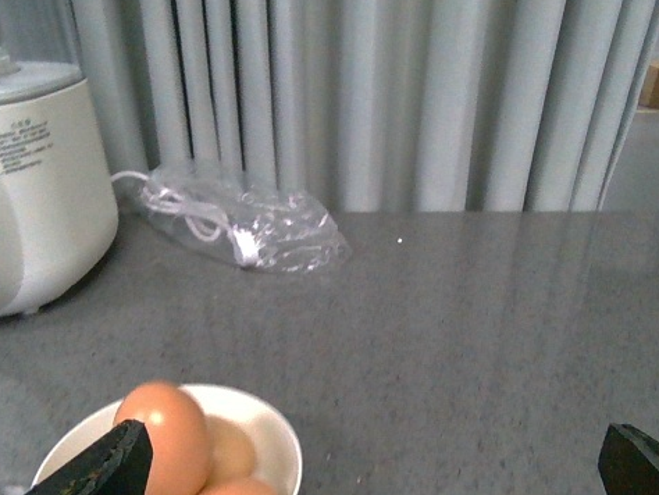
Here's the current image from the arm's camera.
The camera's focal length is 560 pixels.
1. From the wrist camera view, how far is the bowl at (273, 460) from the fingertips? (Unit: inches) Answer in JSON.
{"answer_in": 7.3}
